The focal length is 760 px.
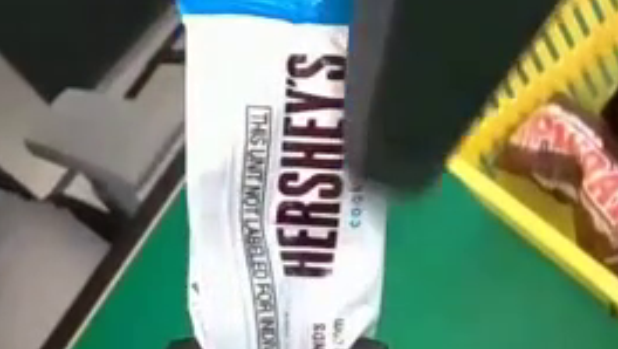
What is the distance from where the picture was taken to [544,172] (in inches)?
10.50

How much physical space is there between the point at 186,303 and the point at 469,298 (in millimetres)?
144

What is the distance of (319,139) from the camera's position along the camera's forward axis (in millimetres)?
101

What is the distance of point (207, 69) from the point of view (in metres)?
0.096

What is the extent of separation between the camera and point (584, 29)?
312mm

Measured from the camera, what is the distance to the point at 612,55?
31.8 centimetres

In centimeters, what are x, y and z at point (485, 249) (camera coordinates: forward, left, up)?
(30.7, -6.9, -3.0)

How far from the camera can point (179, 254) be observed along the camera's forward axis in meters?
0.397

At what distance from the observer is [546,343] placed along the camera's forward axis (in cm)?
26.7

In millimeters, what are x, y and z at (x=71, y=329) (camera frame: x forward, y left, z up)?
(399, 132, -86)

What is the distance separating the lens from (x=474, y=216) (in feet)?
1.053

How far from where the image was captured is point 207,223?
99 millimetres

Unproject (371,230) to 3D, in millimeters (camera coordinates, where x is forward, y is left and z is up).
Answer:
(102, -8, -8)
